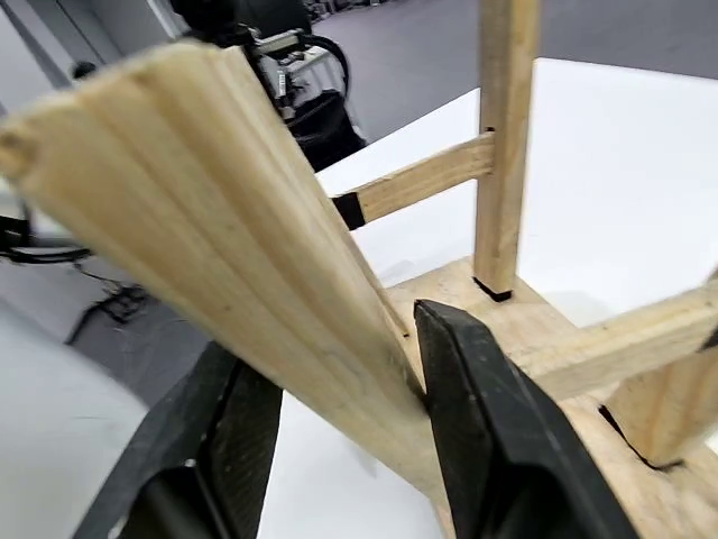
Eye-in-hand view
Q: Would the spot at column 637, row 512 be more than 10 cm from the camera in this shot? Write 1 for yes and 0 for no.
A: 1
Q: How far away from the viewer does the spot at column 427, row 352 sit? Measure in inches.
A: Around 3.3 in.
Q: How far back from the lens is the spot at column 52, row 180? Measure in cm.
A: The camera is 4.2 cm from the spot at column 52, row 180.
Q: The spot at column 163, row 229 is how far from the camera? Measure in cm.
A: It's about 4.9 cm away.
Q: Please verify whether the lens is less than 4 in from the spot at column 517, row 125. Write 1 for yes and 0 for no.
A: 0
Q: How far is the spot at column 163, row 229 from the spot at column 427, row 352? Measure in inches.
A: They're about 2.4 in apart.
